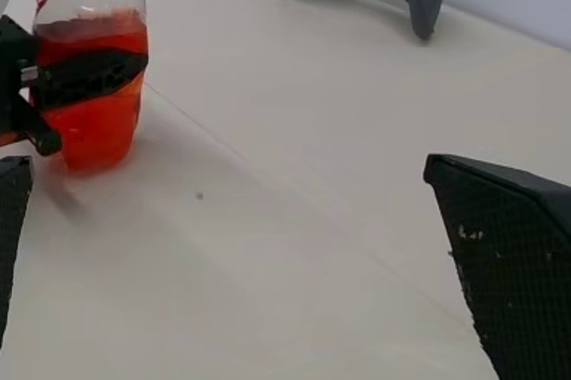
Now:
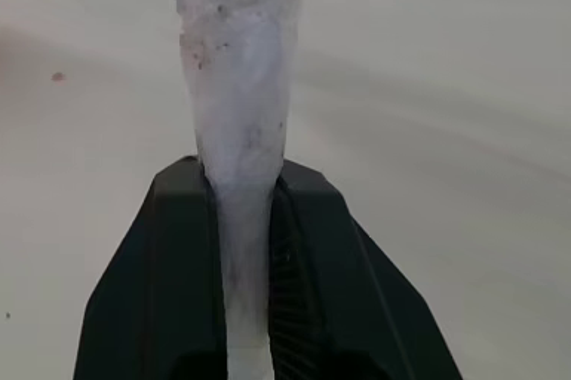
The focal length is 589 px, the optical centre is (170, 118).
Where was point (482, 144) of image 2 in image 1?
hidden
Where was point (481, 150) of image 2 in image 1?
hidden
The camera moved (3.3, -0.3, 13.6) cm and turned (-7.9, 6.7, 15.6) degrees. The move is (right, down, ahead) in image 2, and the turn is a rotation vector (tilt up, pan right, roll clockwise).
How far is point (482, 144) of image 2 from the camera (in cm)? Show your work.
In image 1: hidden, so can't triangulate
Depth: about 18.9 cm
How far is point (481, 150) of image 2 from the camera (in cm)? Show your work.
In image 1: hidden, so can't triangulate
Depth: about 18.7 cm
